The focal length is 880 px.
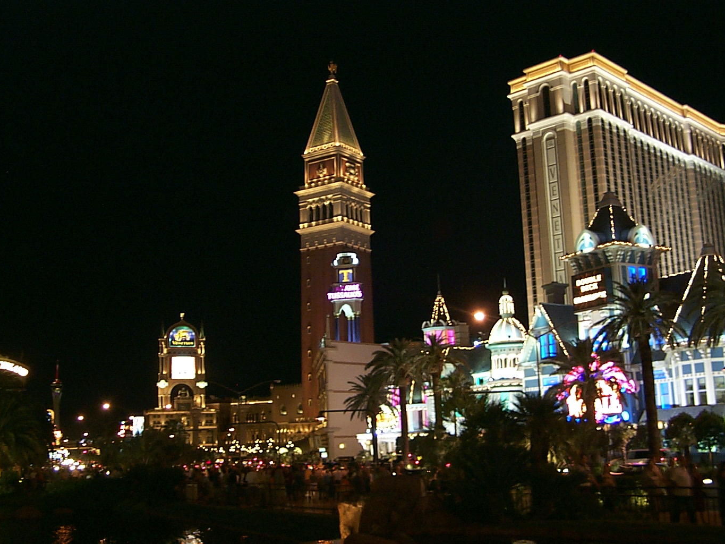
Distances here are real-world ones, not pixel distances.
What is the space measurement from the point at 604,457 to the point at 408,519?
37058mm

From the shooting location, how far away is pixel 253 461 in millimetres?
71988

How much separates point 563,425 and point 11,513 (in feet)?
77.0

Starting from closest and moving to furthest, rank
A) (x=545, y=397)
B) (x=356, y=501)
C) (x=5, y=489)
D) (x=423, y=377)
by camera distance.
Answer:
(x=356, y=501) → (x=545, y=397) → (x=5, y=489) → (x=423, y=377)

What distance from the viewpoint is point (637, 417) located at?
77.4 m

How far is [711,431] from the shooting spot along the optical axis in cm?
6308

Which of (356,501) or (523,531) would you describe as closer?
(523,531)

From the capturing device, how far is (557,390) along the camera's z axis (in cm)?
5482

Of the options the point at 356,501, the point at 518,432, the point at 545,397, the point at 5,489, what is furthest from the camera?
the point at 5,489

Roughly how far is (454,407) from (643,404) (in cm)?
2387

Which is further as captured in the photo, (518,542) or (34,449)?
(34,449)

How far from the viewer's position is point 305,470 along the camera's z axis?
39021 millimetres

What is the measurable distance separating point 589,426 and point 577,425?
5.86 ft

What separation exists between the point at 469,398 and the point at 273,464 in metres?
14.7

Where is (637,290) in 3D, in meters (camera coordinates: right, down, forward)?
(16.13, 1.08, 51.40)

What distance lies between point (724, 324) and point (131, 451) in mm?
34771

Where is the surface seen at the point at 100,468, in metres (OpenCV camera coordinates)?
(-21.04, 15.75, 71.15)

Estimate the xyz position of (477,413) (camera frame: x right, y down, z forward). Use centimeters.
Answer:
(481, 593, 3686)

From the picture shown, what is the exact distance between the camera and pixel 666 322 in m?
51.9

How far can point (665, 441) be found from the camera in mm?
67021

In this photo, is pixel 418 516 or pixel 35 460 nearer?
pixel 418 516

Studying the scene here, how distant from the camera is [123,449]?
58.3 metres

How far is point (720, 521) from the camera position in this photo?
71.9 feet
